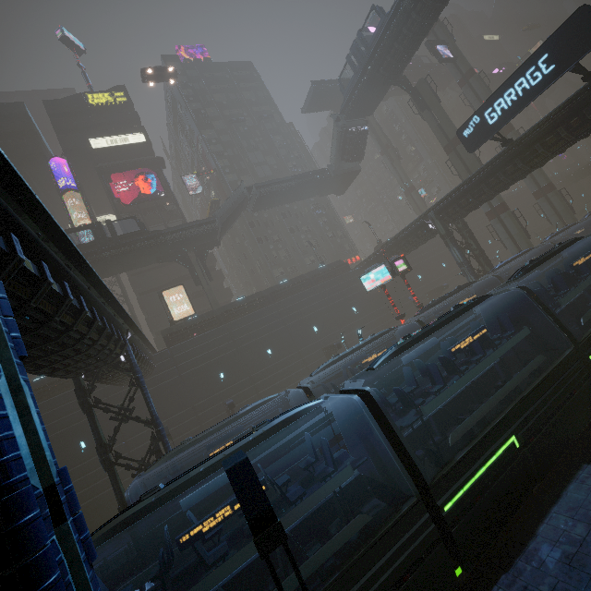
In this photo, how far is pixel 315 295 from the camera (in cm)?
3569

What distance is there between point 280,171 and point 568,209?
41783 mm

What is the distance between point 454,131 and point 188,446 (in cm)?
3886

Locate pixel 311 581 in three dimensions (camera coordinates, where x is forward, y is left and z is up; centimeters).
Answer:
(723, -40, -699)

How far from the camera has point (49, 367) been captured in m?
10.9

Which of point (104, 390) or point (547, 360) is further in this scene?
point (104, 390)

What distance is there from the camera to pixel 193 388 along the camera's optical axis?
28.6 meters

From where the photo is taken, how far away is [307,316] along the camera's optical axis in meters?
34.5

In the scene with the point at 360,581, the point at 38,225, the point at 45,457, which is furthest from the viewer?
the point at 38,225

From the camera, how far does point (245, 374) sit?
3053 cm

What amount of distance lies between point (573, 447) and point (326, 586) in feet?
34.5

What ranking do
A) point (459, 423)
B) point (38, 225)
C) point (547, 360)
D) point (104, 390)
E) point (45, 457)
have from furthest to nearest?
point (104, 390)
point (547, 360)
point (459, 423)
point (38, 225)
point (45, 457)

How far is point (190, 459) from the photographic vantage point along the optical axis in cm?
2677

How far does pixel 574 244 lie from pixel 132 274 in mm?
45606

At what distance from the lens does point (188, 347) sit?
96.5 ft

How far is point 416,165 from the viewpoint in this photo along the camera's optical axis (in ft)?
233

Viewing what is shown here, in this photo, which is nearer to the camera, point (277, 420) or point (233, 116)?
point (277, 420)

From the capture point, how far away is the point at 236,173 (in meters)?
49.4

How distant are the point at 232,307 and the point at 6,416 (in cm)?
2939

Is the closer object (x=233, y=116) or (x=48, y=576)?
(x=48, y=576)

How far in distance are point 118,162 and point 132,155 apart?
3370mm

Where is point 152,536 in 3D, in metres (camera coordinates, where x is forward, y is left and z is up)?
(11.62, 5.61, -9.50)

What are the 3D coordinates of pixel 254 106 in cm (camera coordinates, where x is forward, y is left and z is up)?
(5828, 810, 3725)
